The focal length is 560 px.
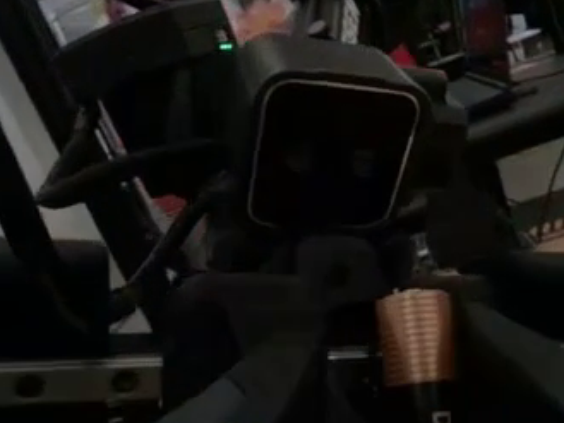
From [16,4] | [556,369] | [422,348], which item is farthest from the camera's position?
[16,4]

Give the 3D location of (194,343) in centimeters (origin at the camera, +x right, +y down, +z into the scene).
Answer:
(-1.8, 2.8, 11.9)

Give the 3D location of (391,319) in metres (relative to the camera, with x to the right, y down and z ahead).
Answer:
(0.021, 0.020, 0.103)

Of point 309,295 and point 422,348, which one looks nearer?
point 422,348

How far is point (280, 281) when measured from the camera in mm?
127

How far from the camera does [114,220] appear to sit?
61.7cm

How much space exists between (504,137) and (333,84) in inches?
31.55

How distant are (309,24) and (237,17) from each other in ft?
6.975

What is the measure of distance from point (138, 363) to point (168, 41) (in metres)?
0.110

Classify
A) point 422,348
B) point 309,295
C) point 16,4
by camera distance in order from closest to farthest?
point 422,348 < point 309,295 < point 16,4

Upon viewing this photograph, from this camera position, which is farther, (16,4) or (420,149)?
(16,4)

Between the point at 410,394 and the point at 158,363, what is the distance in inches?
2.61

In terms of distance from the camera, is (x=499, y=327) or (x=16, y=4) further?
(x=16, y=4)

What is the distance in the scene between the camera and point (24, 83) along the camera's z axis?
1.935 ft

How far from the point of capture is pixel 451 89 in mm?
1142

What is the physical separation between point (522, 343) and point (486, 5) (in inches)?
41.22

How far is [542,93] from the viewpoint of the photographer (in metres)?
0.922

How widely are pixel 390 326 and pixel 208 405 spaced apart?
4.7cm

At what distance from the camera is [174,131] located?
0.650ft

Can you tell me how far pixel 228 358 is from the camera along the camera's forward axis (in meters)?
0.121

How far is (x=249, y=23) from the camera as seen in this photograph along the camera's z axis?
92.95 inches

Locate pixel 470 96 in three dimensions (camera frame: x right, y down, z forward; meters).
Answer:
(0.344, -0.208, 0.992)

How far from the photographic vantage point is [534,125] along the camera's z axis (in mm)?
850
